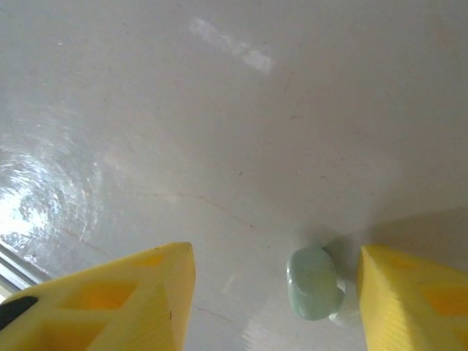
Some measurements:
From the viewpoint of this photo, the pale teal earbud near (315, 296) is 9.8 centimetres away.
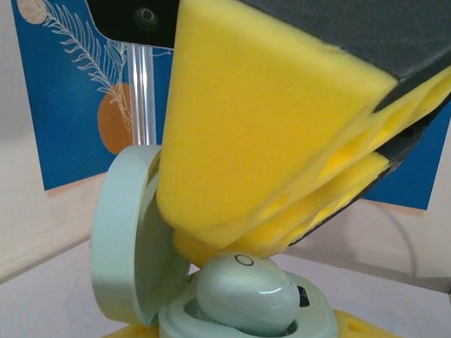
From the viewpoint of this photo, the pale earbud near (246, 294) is 6.4 centimetres away.
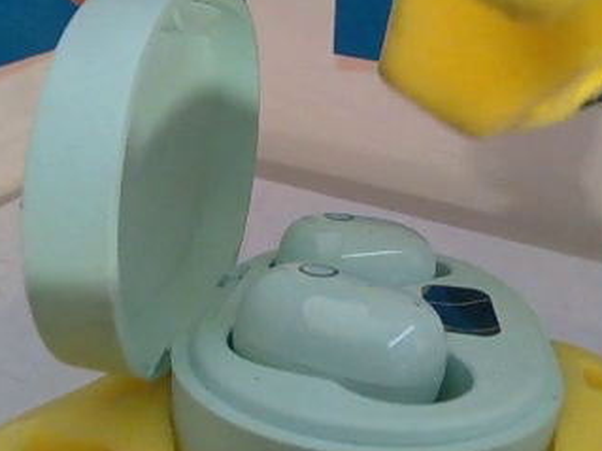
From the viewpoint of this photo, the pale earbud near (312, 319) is 6.5 centimetres away.
